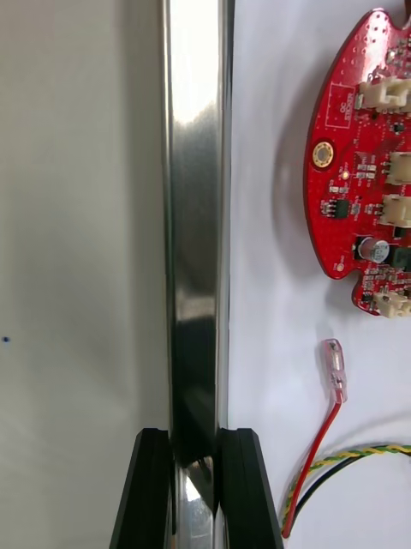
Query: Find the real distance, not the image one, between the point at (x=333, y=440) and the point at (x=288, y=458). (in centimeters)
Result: Approx. 2.2 cm.
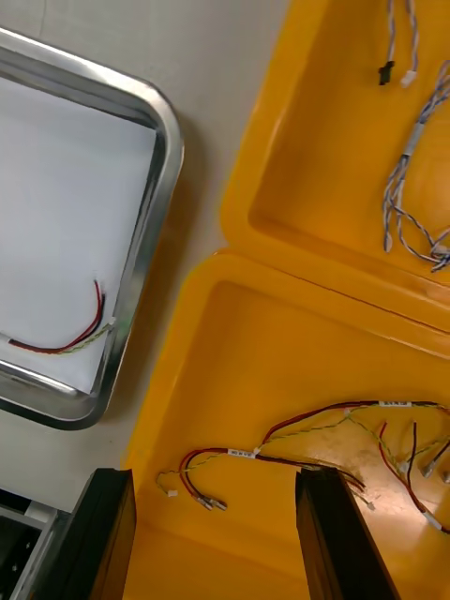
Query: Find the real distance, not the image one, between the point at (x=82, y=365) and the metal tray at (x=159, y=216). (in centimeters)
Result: Approx. 14.8 cm.
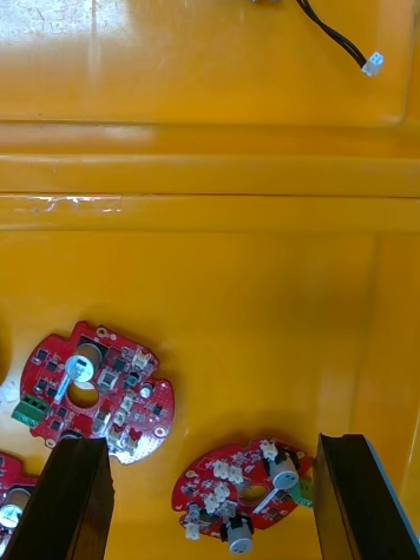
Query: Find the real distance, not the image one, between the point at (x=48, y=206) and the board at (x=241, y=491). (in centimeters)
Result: Approx. 22.7 cm.
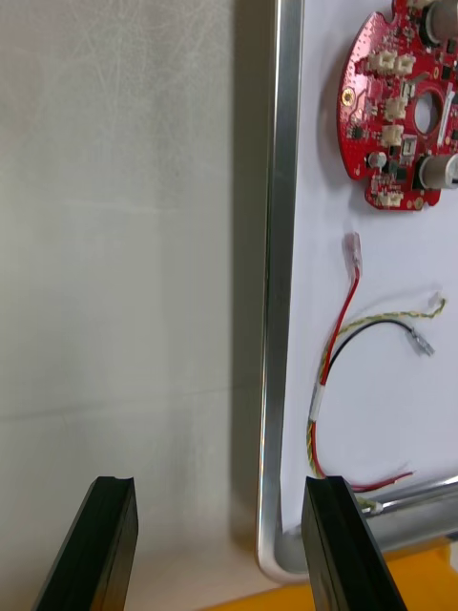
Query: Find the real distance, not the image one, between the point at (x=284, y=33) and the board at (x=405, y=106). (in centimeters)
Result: Approx. 6.9 cm.
